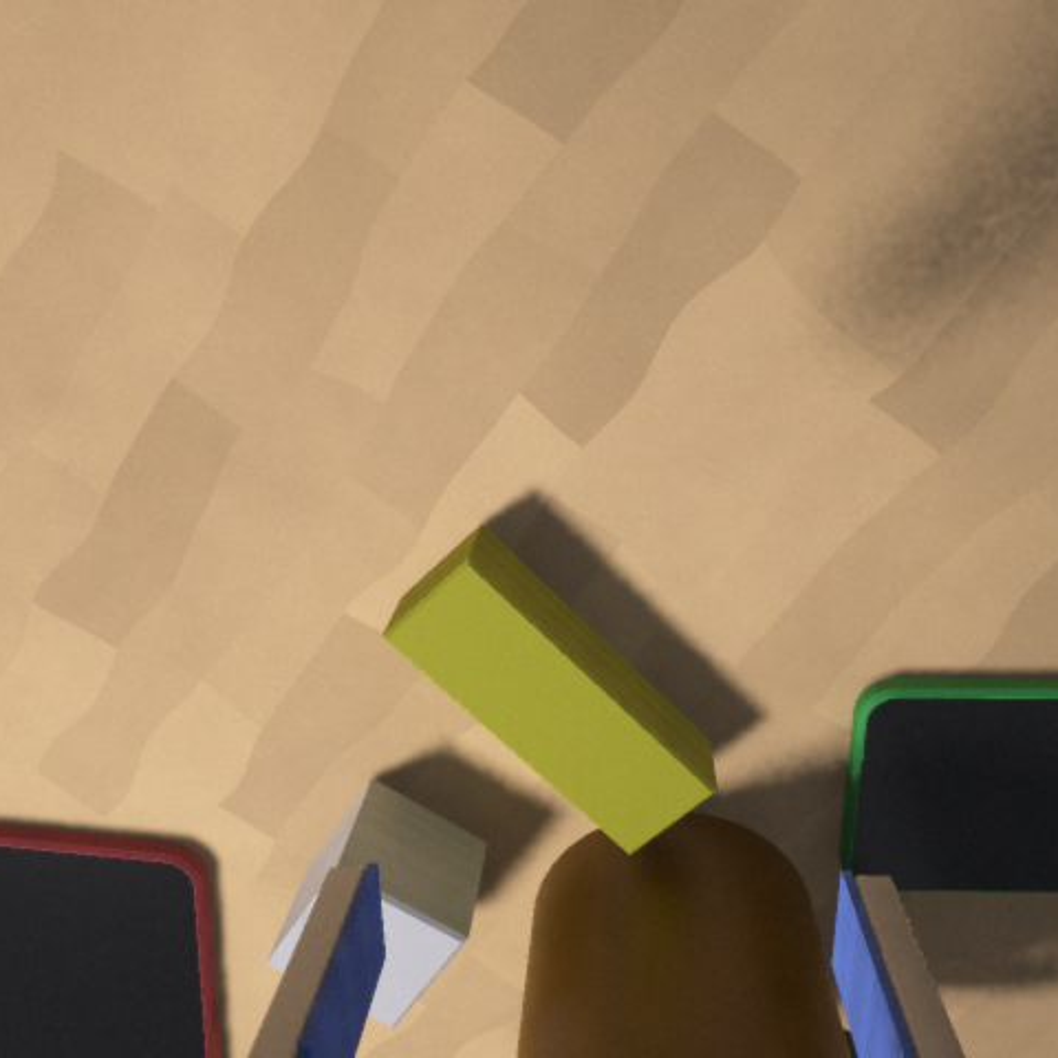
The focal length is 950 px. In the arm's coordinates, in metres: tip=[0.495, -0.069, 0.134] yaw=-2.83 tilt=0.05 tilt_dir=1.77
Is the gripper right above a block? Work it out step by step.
Block: pixel (554, 691)
Spot straight below the gripper: (614, 549)
Gap right in the picture ≈ -0.015 m
Gap up in the picture ≈ -0.028 m
Picture right, in the arm's axes = (cos(yaw), sin(yaw)) = (cos(-2.83), sin(-2.83)) = (-0.952, -0.307)
Picture up, in the arm's axes = (-sin(yaw), cos(yaw)) = (0.307, -0.952)
Move = gap right × picture right + gap up × picture up = -0.015 × (-0.952, -0.307) + (-0.028) × (0.307, -0.952) = (0.006, 0.031) m
New position = tip + move = (0.495, -0.069) + (0.006, 0.031) = (0.501, -0.038) m
Length of the move = √(0.006² + 0.031²) = 0.032 m
Lined up (within 0.02 m)? 0.032 ≥ 0.02, so no
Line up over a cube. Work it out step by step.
Cube: pixel (413, 891)
Spot straight below the gripper: (614, 549)
Gap right in the picture ≈ -0.052 m
Gap up in the picture ≈ -0.084 m
Picture right, in the arm's axes = (cos(yaw), sin(yaw)) = (cos(-2.83), sin(-2.83)) = (-0.952, -0.307)
Picture up, in the arm's axes = (-sin(yaw), cos(yaw)) = (0.307, -0.952)
Move = gap right × picture right + gap up × picture up = -0.052 × (-0.952, -0.307) + (-0.084) × (0.307, -0.952) = (0.024, 0.096) m
New position = tip + move = (0.495, -0.069) + (0.024, 0.096) = (0.519, 0.027) m
Length of the move = √(0.024² + 0.096²) = 0.099 m
Lined up to begin with (within 0.02 m)? 0.099 ≥ 0.02, so no
